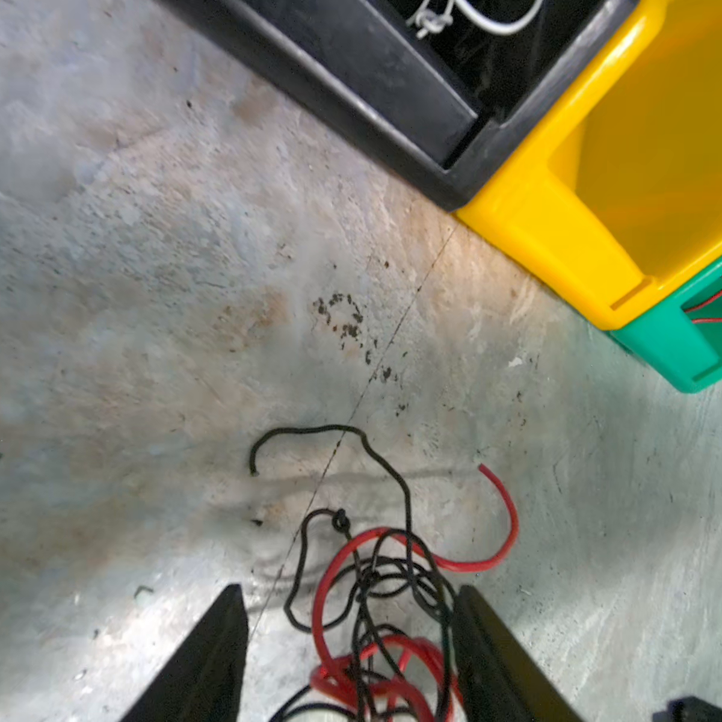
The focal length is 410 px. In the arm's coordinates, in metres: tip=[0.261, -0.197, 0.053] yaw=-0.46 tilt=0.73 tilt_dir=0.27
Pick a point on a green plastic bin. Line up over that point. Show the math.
Green plastic bin: at (695, 354)
Spot straight below the gripper: (262, 537)
Gap right in the picture ≈ 0.254 m
Gap up in the picture ≈ 0.059 m
Picture right, in the arm's axes = (cos(yaw), sin(yaw)) = (cos(-0.46), sin(-0.46)) = (0.896, -0.444)
Picture up, in the arm's axes = (-sin(yaw), cos(yaw)) = (0.444, 0.896)
Move = gap right * picture right + gap up * picture up = 0.254 * (0.896, -0.444) + 0.059 * (0.444, 0.896) = (0.254, -0.060) m
Goal = tip + move = (0.261, -0.197) + (0.254, -0.060) = (0.515, -0.257) m
Distance to move = sqrt(0.254^2 + (-0.060)^2) = 0.261 m
Lined up before the move (within 0.02 m)? 0.261 >= 0.02, so no
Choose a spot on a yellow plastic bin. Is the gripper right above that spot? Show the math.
Yellow plastic bin: at (623, 197)
Spot straight below the gripper: (262, 537)
Gap right in the picture ≈ 0.183 m
Gap up in the picture ≈ 0.134 m
Picture right, in the arm's axes = (cos(yaw), sin(yaw)) = (cos(-0.46), sin(-0.46)) = (0.896, -0.444)
Picture up, in the arm's axes = (-sin(yaw), cos(yaw)) = (0.444, 0.896)
Move = gap right * picture right + gap up * picture up = 0.183 * (0.896, -0.444) + 0.134 * (0.444, 0.896) = (0.223, 0.039) m
Goal = tip + move = (0.261, -0.197) + (0.223, 0.039) = (0.484, -0.158) m
Distance to move = sqrt(0.223^2 + 0.039^2) = 0.226 m
Lined up (within 0.02 m)? 0.226 >= 0.02, so no
